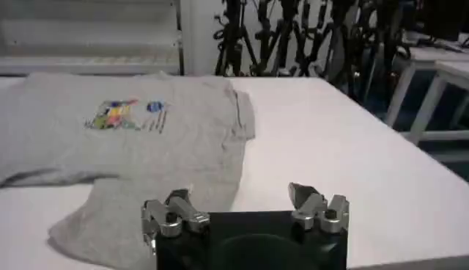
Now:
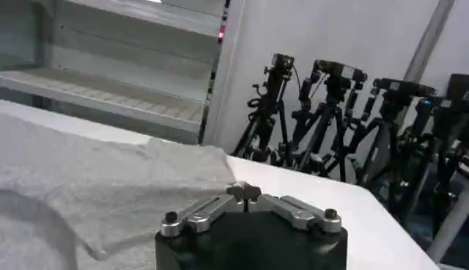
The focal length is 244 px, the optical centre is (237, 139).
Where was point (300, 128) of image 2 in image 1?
[264, 47]
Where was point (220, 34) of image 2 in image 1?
out of view
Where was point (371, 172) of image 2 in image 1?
[331, 73]
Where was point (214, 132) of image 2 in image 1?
[191, 70]
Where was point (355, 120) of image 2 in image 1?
[311, 30]
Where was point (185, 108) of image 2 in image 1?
[159, 55]
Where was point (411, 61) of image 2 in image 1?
out of view
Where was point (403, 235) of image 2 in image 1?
[345, 99]
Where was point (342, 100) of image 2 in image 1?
[297, 12]
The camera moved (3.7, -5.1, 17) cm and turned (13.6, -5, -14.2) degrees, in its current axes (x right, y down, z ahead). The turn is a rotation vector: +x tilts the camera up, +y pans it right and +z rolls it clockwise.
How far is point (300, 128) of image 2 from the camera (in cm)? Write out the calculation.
Same point in image 1: (264, 47)
Lens distortion: small
With the camera's turn undone = (264, 47) rotated by (-13.6, 5, 14.2) degrees = (298, 119)
Disparity in y = 119 - 128 = -9 px, too small to triangulate
Depth by eye: about 105.9 cm
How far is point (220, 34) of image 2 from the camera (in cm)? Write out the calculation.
Same point in image 1: out of view, so can't triangulate
Depth by eye: about 74.1 cm
